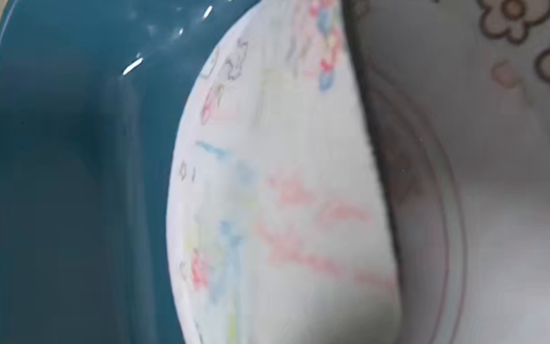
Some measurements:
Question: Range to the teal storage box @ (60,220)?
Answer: 0.232 m

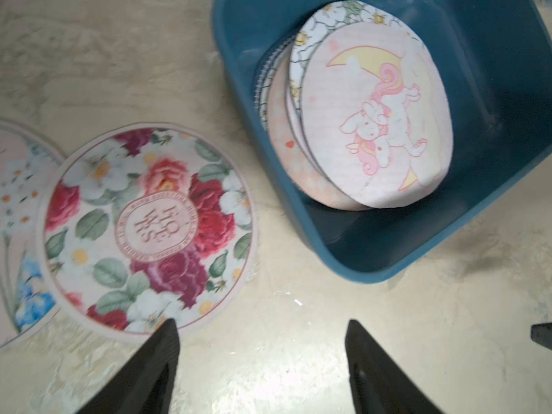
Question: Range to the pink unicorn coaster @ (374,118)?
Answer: 0.221 m

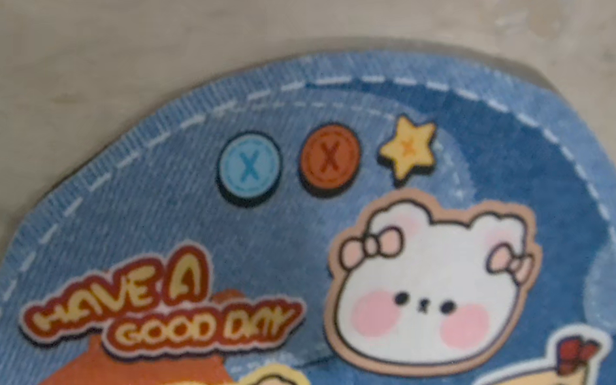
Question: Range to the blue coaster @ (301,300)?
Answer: 0.096 m

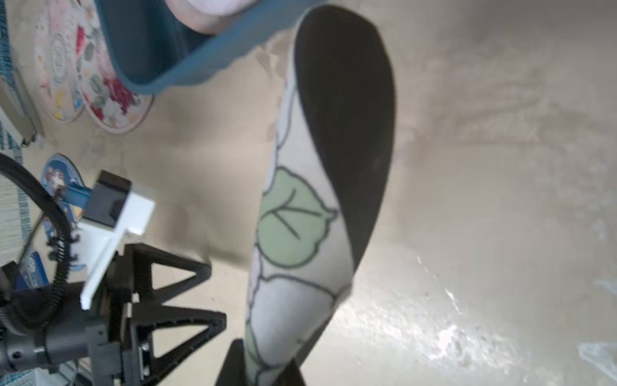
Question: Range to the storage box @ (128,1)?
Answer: 0.271 m

